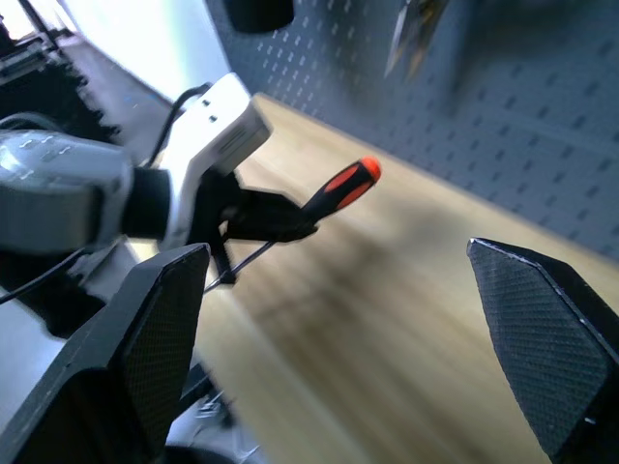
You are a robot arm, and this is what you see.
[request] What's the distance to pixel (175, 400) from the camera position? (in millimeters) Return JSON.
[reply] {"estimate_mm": 77}
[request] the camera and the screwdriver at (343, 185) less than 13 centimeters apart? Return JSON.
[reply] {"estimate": false}
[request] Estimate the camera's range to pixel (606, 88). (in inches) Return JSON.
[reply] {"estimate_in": 9.6}
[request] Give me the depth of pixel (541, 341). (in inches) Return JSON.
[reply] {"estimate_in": 2.9}
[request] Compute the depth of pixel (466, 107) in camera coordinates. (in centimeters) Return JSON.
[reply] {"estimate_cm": 34.1}
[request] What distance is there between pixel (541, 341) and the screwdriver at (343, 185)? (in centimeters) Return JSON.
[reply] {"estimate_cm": 22.8}
